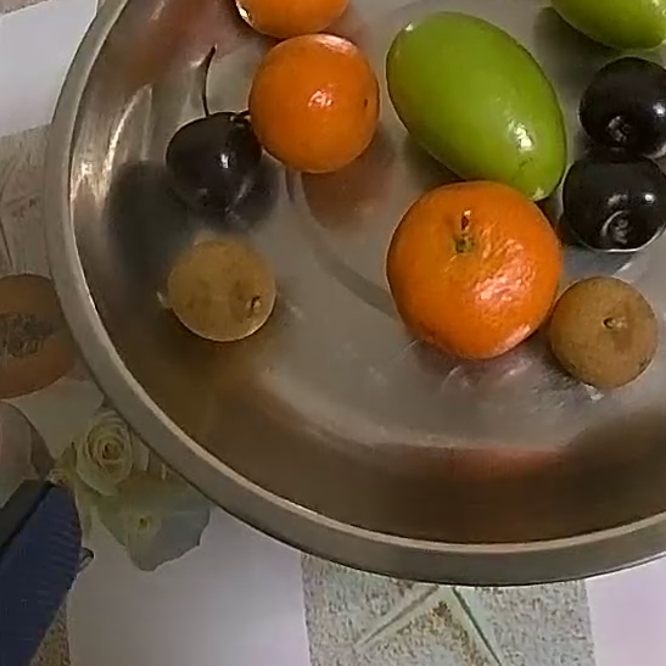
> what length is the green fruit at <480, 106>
2.2 inches.
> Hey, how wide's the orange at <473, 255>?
1.5 inches.
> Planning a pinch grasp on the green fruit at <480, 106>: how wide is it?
1.4 inches.
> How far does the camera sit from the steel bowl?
7.0 inches.
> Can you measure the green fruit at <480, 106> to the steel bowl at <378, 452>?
3.4 inches.
